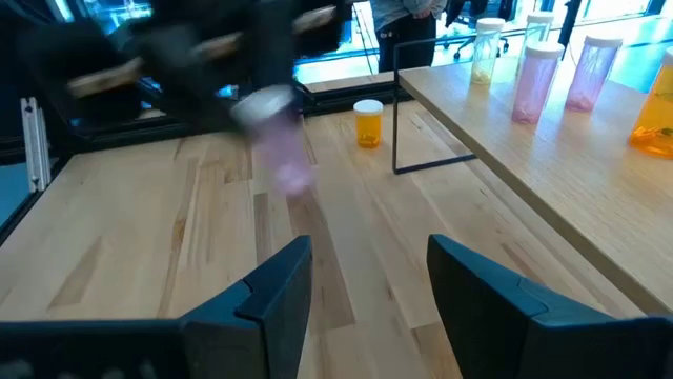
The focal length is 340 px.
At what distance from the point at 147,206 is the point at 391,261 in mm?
340

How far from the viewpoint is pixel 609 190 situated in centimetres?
21.6

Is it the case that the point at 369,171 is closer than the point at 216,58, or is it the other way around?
the point at 216,58

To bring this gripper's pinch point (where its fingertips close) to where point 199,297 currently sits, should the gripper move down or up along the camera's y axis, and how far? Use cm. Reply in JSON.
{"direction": "down", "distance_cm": 8.9}

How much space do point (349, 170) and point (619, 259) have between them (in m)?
0.37

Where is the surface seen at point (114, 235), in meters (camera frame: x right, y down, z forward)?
(-0.286, 0.056, 0.422)

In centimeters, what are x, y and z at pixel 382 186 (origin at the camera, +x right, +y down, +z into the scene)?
(5.3, -0.5, 46.9)

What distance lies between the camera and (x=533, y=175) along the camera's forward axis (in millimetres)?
233

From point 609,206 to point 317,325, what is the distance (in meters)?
0.24

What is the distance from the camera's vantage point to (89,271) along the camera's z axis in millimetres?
377

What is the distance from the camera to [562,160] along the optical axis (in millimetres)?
245

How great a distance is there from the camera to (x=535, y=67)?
26.5cm

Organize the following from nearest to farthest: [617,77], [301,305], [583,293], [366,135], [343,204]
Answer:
[301,305], [583,293], [343,204], [366,135], [617,77]

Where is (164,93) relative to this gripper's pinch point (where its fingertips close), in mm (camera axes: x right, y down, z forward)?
(-110, -73, 80)

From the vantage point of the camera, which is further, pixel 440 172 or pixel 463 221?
pixel 440 172

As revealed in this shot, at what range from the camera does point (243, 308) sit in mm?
62

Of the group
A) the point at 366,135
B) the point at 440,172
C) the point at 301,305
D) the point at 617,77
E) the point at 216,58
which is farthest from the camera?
the point at 617,77

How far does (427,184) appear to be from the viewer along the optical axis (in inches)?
18.38

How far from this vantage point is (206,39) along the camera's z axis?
188 millimetres

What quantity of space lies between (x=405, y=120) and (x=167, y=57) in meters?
0.49

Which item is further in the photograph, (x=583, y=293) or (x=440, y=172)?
(x=440, y=172)

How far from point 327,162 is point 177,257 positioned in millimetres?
246

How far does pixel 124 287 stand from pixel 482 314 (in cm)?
39.2

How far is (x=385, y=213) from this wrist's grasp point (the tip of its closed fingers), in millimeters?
321

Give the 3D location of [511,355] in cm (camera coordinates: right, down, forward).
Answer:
(3.2, 3.1, 6.4)

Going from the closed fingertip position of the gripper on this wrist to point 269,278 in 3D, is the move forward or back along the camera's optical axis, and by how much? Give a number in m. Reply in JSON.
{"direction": "back", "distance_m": 0.035}

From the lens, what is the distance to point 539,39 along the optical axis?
0.35 meters
